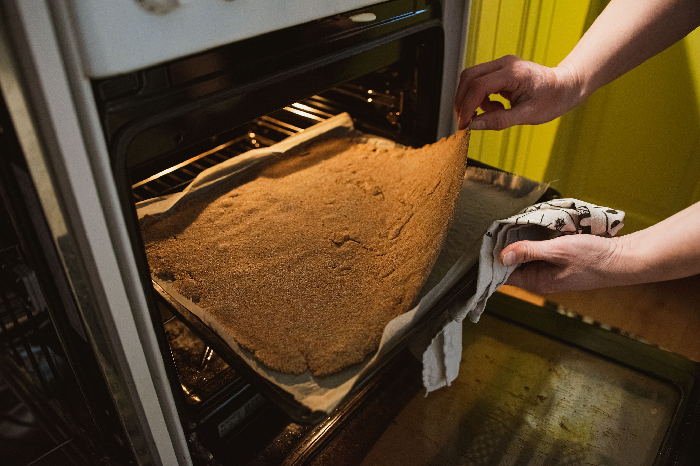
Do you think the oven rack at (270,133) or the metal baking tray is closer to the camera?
the metal baking tray
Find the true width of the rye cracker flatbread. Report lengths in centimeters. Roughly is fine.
about 31 cm
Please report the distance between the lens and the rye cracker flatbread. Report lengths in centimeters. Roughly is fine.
about 68 cm
